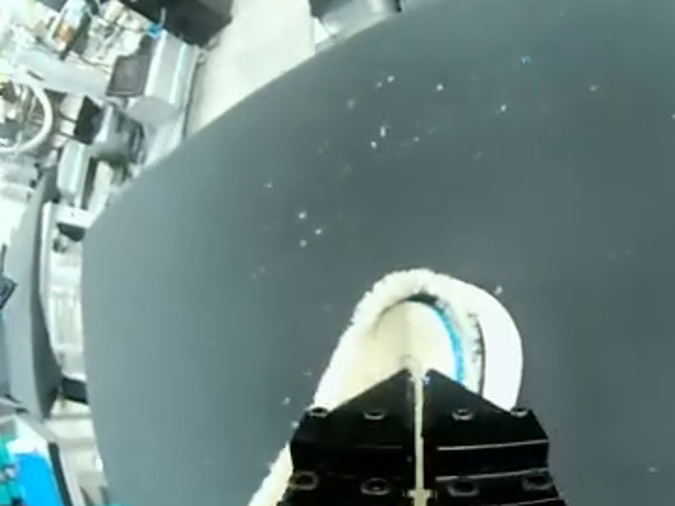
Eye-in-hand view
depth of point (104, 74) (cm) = 165.3
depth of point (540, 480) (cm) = 6.4
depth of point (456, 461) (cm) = 7.1
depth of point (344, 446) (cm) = 7.6
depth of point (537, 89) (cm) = 18.5
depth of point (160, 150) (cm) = 179.5
